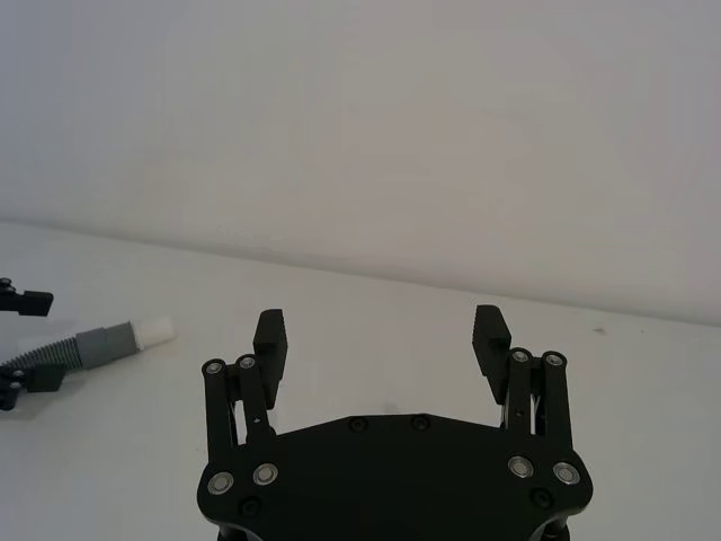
Query: Which has the larger depth value, the spot at pixel column 536, row 202 or the spot at pixel column 8, row 247?
A. the spot at pixel column 8, row 247 B. the spot at pixel column 536, row 202
Result: A
Query: What's the camera's distance to the spot at pixel column 222, row 143?
A. 442 mm B. 206 mm
Result: A
Query: From this vantage point, how far off is the pale wall at column 361, row 113?
A. 552 mm B. 270 mm C. 386 mm D. 188 mm
Result: C
Query: Looking at this photo, what's the depth of the spot at pixel column 81, row 310?
A. 411 mm B. 94 mm C. 197 mm
Result: A
Query: Please report the distance between the lens and the spot at pixel column 462, row 196.
A. 410 mm B. 212 mm C. 793 mm D. 110 mm
Result: A
Query: Between the pale wall at column 361, row 113 and the spot at pixel column 81, row 310, what's the distance?
A. 592 mm B. 2081 mm C. 316 mm D. 1110 mm
Result: C
Query: Which object has the greater depth, the spot at pixel column 653, row 506 or the spot at pixel column 651, row 354?
A. the spot at pixel column 653, row 506 B. the spot at pixel column 651, row 354
Result: B
